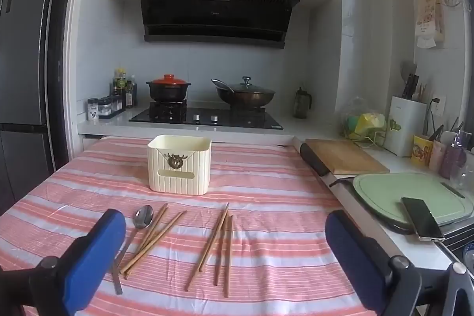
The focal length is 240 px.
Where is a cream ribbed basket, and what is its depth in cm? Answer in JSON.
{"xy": [179, 162], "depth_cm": 60.4}
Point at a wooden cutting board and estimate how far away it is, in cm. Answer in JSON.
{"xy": [341, 157], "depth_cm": 75.5}
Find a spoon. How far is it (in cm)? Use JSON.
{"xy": [142, 219], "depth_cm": 48.6}
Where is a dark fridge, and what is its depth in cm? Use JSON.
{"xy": [19, 131], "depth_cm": 97.2}
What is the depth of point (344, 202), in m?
0.564
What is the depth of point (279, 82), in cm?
157.0
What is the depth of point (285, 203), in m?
0.613
